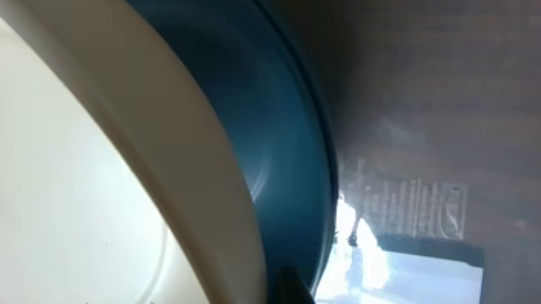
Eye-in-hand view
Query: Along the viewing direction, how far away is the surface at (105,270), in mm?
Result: 134 millimeters
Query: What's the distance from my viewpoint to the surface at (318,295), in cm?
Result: 24.6 centimeters
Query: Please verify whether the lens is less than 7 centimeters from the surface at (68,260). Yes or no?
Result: no
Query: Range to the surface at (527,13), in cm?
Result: 18.6 centimeters
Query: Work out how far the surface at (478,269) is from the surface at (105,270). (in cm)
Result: 16.1 centimeters
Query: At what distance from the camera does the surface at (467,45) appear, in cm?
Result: 19.5 centimeters
